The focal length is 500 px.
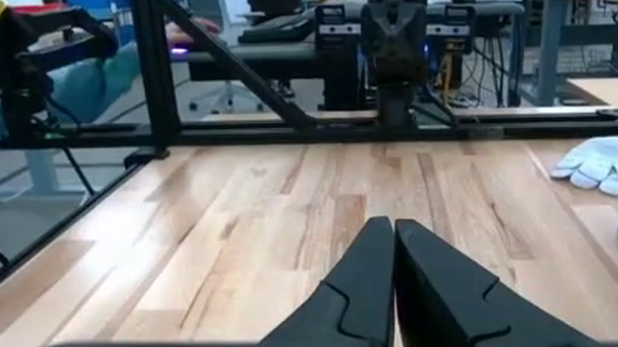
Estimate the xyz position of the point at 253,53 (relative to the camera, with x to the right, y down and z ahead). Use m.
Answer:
(-0.120, -0.267, 1.112)

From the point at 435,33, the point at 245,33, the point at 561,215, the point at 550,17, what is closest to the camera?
the point at 561,215

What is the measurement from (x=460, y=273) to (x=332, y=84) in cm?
100.9

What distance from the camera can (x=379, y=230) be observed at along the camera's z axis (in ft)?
0.31

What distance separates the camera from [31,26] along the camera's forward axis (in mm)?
690

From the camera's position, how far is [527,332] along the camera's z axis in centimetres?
5.9

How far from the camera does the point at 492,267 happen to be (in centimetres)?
42.5

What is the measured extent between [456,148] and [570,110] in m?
0.25

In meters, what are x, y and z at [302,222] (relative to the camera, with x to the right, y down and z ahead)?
(-0.005, 0.051, 0.528)

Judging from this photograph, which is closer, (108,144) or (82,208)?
(82,208)

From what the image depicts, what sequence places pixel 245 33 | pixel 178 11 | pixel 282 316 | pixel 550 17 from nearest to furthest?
pixel 282 316, pixel 178 11, pixel 245 33, pixel 550 17

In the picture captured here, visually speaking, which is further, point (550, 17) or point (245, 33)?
point (550, 17)

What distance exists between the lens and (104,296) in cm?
43.2

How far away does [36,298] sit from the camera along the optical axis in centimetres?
43.8

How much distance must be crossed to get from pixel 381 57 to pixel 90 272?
1.183 feet

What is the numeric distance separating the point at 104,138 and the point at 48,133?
9.6 cm

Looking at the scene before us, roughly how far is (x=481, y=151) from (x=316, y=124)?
0.25m

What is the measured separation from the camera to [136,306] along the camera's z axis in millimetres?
417

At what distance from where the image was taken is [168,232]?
0.53 meters

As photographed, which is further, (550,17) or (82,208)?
(550,17)

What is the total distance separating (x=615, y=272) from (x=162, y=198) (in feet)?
1.59

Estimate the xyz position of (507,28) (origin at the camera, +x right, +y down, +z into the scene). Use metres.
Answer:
(0.409, -0.297, 0.981)

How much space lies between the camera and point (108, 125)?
2.814 ft
